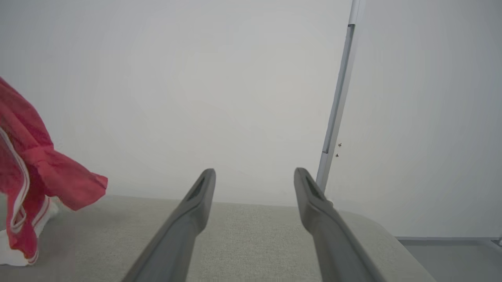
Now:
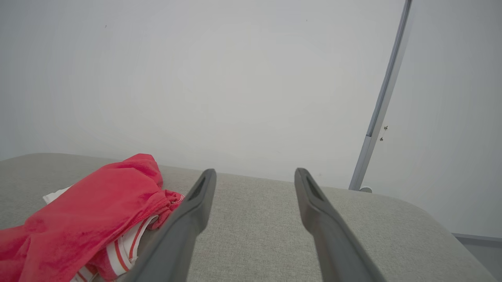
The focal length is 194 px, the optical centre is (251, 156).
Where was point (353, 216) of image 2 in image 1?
[309, 238]
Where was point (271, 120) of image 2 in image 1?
[231, 142]
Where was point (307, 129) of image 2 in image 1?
[267, 149]
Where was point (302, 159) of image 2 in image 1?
[265, 178]
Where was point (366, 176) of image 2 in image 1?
[326, 192]
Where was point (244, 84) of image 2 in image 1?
[202, 107]
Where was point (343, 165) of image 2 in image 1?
hidden
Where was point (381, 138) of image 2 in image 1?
[336, 155]
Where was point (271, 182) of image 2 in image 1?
[232, 207]
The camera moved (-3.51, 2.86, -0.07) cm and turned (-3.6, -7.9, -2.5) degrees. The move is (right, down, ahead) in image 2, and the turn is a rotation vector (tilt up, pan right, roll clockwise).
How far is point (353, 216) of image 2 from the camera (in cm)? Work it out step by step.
Match in image 1: (309, 238)
Lens distortion: small
With the camera's turn undone = (309, 238) rotated by (3.6, 7.9, 2.5) degrees = (334, 231)
Shift in x = 334 − 353 = -19 px
Pixels from centre = 334 − 251 = 83 px
Depth = (focal length × move right − pixels from centre × move ahead) / shift = (194 × (-3.51) − 83 × (-0.07)) / (-19) = (-680.94 − (-5.81)) / (-19) = -675.13 / (-19) = 35.5 cm
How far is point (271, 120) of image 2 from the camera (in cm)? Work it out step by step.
Match in image 1: (231, 142)
Lens distortion: small
With the camera's turn undone = (231, 142) rotated by (3.6, 7.9, 2.5) degrees = (259, 129)
Shift in x = 259 − 271 = -12 px
Pixels from centre = 259 − 251 = 8 px
Depth = (focal length × move right − pixels from centre × move ahead) / shift = (194 × (-3.51) − 8 × (-0.07)) / (-12) = (-680.94 − (-0.56)) / (-12) = -680.38 / (-12) = 56.7 cm
